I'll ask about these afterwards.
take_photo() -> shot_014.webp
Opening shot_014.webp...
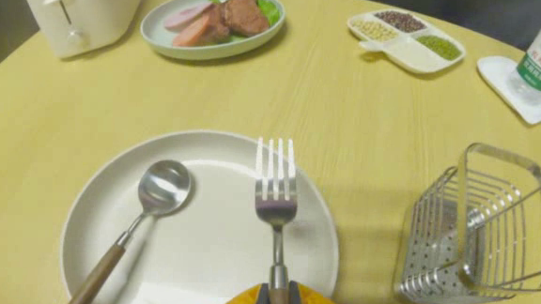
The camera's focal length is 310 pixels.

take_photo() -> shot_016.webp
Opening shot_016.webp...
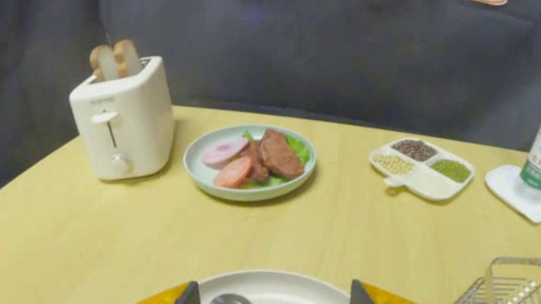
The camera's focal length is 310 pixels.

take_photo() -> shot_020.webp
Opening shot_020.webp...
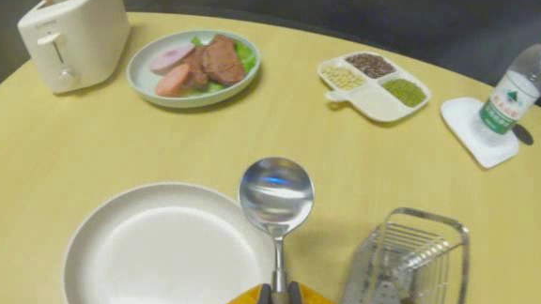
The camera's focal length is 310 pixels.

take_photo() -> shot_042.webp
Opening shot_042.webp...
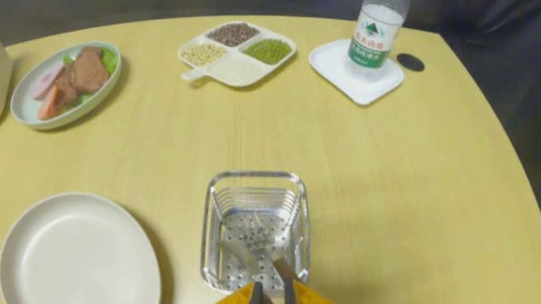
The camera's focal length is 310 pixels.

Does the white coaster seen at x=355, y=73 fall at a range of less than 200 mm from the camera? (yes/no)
No
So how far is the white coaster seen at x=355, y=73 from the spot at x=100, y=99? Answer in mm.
400
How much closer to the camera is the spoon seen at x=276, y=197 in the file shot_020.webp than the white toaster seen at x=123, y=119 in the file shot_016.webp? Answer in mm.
258
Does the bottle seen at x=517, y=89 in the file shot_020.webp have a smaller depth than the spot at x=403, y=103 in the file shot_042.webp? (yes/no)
Yes
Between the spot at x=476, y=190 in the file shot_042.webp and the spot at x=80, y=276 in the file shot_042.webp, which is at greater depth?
spot at x=476, y=190 in the file shot_042.webp
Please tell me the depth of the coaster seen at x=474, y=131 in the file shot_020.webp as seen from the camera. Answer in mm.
429
